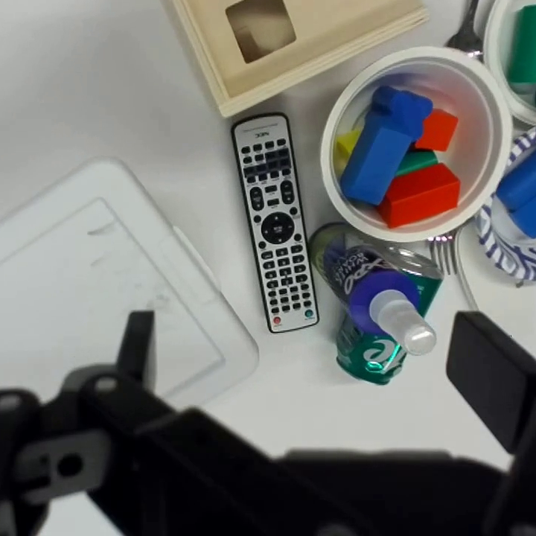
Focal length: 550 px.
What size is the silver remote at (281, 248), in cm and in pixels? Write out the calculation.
True span ≈ 20.6 cm
Endpoints: (258, 116), (296, 328)
Apparent span = √((296 − 258)² + (328 − 116)²) = 215 px
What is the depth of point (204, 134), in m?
0.485
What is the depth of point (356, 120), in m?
0.486
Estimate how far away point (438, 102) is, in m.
0.473
